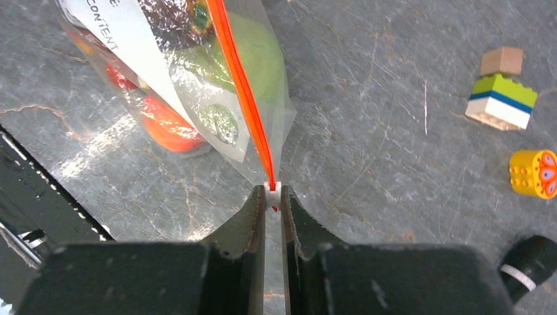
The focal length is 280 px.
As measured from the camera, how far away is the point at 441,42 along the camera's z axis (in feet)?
1.201

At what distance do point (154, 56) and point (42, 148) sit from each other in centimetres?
24.9

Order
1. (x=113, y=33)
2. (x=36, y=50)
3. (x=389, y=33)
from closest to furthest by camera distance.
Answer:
(x=113, y=33) → (x=36, y=50) → (x=389, y=33)

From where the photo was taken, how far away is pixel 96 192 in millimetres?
307

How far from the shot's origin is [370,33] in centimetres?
35.0

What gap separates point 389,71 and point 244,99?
29.1cm

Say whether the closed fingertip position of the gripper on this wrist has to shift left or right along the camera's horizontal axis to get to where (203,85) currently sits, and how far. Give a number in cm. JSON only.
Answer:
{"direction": "left", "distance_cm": 3.6}

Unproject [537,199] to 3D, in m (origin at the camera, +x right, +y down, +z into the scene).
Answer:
(0.371, 0.059, 0.401)

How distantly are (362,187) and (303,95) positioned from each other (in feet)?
0.445

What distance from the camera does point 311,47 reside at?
0.339 metres

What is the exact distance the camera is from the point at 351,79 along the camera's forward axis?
34.8 cm

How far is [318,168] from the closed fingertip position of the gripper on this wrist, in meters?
0.204

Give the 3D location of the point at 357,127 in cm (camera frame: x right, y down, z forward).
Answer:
(10.0, -3.8, 35.2)

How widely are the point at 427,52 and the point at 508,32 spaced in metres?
0.127

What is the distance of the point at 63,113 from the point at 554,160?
591mm

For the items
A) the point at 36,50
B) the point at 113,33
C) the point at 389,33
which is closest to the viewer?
the point at 113,33

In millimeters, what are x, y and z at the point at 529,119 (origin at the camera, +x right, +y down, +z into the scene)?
(353, -54, 393)

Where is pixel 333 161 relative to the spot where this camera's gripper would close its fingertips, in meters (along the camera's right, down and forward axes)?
(0.071, -0.013, 0.199)

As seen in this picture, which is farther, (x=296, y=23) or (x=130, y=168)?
(x=296, y=23)

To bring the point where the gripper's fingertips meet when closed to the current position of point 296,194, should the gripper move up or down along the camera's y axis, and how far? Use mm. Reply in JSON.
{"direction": "down", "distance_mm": 27}

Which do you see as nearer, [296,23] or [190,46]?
[190,46]

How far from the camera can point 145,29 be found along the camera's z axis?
5.29 inches

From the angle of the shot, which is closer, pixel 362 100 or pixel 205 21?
pixel 205 21

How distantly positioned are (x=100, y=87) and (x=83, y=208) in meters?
0.132

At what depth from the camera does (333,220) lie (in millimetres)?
352

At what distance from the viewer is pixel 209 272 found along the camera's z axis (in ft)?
0.106

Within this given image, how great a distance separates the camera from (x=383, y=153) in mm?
359
